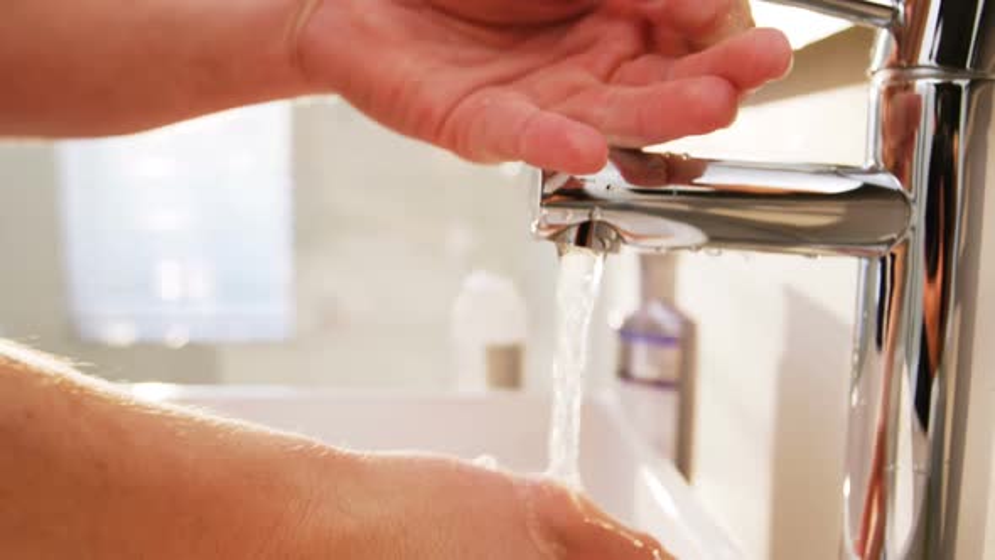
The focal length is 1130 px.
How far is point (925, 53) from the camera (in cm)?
37.2
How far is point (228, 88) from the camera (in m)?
0.554
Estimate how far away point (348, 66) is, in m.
0.483
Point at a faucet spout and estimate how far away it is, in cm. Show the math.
Pixel: (726, 204)
Edge pixels: (540, 201), (911, 211)
Apparent size = √((911 − 540)² + (211 − 201)²) = 371 px
Real size ≈ 12.6 cm
Distance = focal length × real size / apparent size = 1130 × 12.6 / 371 = 38.4 cm
